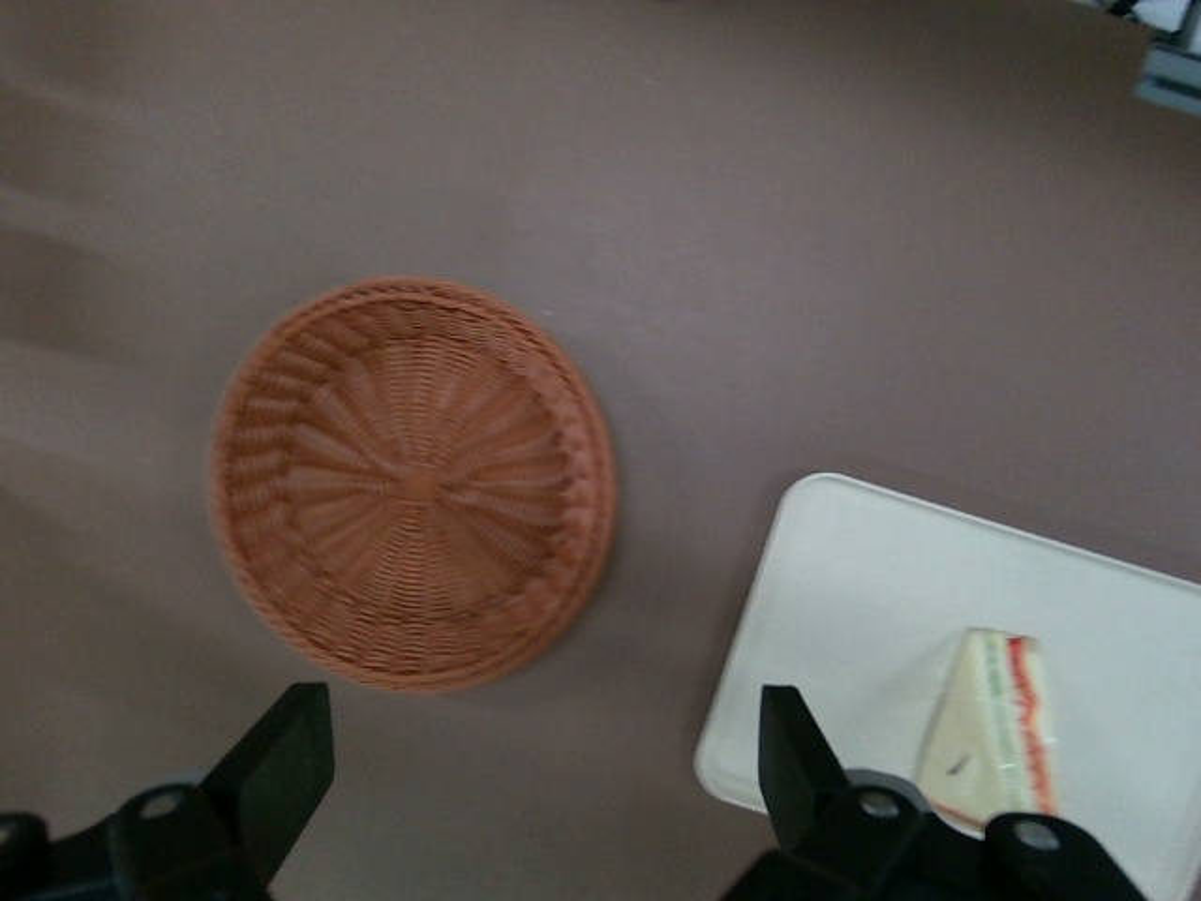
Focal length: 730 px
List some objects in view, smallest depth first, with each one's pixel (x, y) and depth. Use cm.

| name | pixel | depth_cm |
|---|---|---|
| white tray | [862, 601] | 54.4 |
| brown wicker basket | [413, 487] | 55.4 |

